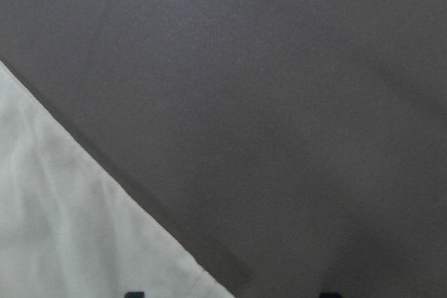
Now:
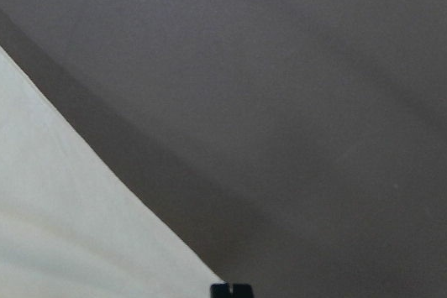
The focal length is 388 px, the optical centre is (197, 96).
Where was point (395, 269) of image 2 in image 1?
out of view
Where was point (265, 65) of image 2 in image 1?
[335, 83]
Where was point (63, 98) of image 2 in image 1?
[77, 122]
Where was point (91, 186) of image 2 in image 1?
[112, 235]
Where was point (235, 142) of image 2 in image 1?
[299, 179]
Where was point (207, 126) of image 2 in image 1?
[262, 159]
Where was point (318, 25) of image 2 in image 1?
[400, 34]
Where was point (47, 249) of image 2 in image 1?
out of view
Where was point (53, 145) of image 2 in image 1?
[64, 181]
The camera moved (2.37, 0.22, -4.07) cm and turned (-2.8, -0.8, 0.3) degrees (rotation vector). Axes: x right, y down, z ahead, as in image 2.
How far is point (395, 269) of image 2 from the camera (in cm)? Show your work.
Match in image 1: out of view, so can't triangulate
Depth ≈ 17.2 cm
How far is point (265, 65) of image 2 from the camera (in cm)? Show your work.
Match in image 1: (335, 83)
Lens distortion: small
Without the rotation = (335, 83) rotated by (2.8, 0.8, -0.3) degrees = (341, 63)
Parallax in x = 341 − 265 = 76 px
Pixels from centre = 341 − 197 = 144 px
Depth = (focal length × move right − pixels from centre × move ahead) / parallax = (388 × 2.37 − 144 × (-4.07)) / 76 = (919.56 − (-586.08)) / 76 = 1505.64 / 76 = 19.8 cm
